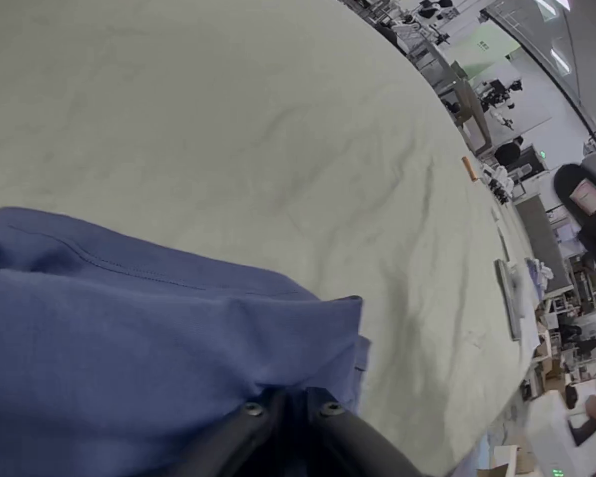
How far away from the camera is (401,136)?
0.347 metres

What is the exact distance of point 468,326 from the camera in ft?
0.915

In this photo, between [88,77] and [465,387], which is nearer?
[88,77]

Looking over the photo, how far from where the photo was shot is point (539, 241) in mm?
2500

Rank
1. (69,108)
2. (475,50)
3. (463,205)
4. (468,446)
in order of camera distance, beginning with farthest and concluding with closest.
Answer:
(475,50), (463,205), (468,446), (69,108)

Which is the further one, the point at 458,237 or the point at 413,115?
the point at 413,115

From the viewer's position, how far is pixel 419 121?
45.7 cm

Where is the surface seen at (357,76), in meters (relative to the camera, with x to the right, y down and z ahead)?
(0.080, -0.222, 0.345)

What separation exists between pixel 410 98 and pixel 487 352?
0.470 metres

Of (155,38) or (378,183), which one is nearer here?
(155,38)

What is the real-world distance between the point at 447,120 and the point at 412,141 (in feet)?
1.797

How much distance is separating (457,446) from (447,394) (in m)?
0.064

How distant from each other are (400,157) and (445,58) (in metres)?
5.227

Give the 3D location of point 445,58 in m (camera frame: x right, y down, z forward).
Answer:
(2.487, -3.150, 3.839)

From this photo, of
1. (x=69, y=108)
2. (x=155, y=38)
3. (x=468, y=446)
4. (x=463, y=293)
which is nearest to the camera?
(x=69, y=108)

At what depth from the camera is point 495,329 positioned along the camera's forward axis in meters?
0.352

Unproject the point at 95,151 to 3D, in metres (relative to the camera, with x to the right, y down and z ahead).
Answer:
(-0.090, -0.041, 0.103)

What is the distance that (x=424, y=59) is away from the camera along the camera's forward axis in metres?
5.019

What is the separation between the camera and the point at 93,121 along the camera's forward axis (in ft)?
0.345

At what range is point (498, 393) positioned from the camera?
0.955 ft

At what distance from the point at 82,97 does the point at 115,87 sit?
0.020m

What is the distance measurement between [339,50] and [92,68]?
13.70 inches

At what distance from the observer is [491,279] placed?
41.2 cm
